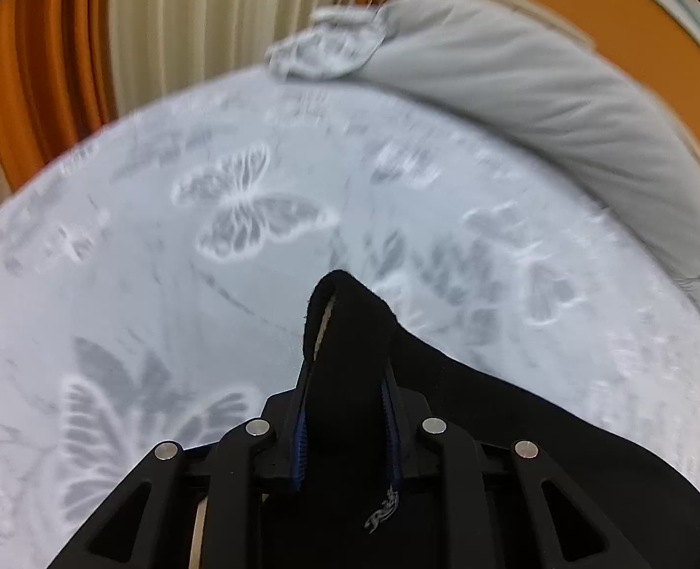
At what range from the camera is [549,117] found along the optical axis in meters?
0.370

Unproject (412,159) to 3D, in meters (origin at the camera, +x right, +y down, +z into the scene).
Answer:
(0.066, -0.133, 0.302)

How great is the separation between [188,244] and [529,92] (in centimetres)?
52.1

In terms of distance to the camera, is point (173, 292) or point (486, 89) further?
point (486, 89)

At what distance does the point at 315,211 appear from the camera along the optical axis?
21.9 cm

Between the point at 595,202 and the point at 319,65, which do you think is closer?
the point at 319,65

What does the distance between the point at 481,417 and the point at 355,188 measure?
0.637ft

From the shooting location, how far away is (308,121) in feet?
1.013

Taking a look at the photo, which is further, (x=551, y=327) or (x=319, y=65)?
(x=319, y=65)

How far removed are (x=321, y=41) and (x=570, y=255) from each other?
476 mm

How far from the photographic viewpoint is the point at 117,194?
19.0cm

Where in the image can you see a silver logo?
[384, 507]

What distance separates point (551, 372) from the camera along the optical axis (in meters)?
0.180

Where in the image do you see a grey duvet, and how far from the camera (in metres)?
(569, 95), 0.335 metres

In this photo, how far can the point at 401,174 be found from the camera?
27.6 centimetres

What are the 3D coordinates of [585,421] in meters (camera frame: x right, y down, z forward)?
(0.166, 0.094, 0.151)

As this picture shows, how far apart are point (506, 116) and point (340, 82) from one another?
28.3 centimetres

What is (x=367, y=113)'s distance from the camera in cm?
35.6

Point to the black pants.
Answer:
(519,436)

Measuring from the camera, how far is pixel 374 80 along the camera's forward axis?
43.3cm
